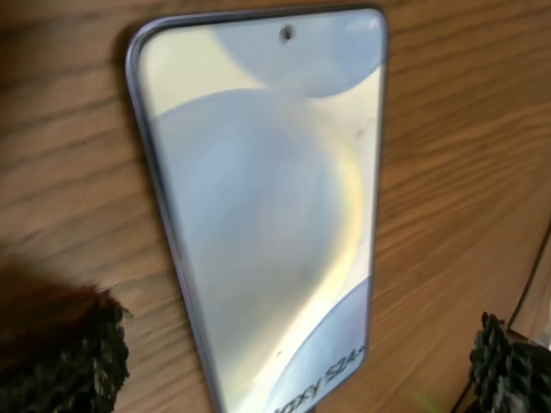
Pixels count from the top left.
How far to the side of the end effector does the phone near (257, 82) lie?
left by 1.0 cm

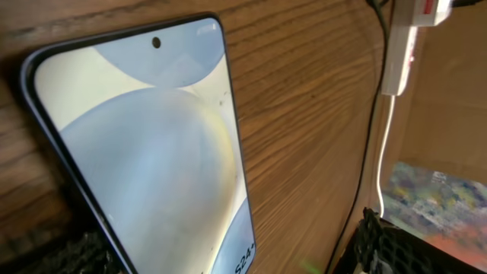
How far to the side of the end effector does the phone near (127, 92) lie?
left by 3.8 cm

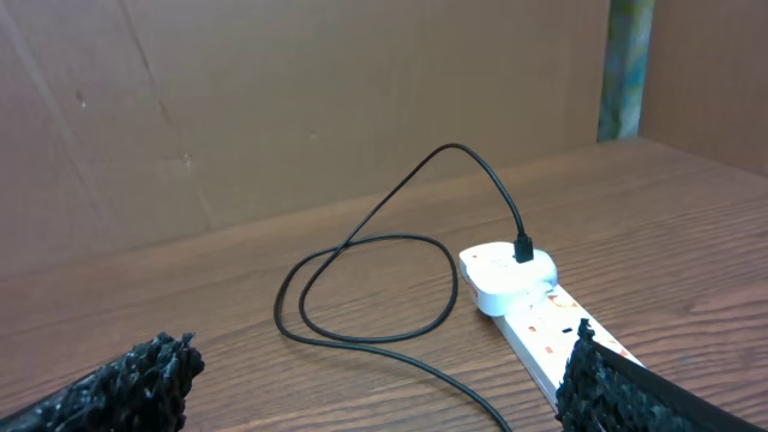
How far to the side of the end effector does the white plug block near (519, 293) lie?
right by 10.8 cm

